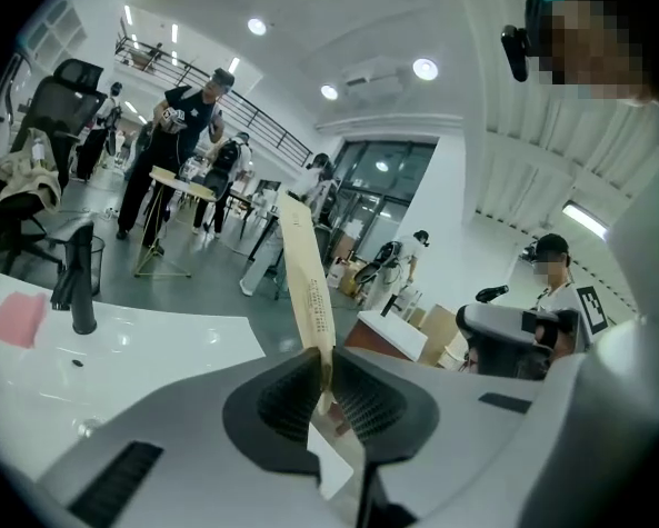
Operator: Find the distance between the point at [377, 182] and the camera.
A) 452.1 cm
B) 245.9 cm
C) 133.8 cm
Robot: A
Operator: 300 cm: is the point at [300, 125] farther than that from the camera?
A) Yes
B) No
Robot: A
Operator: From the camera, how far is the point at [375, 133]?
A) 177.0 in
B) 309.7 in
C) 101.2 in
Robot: A
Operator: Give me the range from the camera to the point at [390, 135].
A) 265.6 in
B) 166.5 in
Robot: B
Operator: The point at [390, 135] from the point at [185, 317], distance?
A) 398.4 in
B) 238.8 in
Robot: B
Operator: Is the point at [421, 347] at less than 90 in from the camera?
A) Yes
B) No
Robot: A
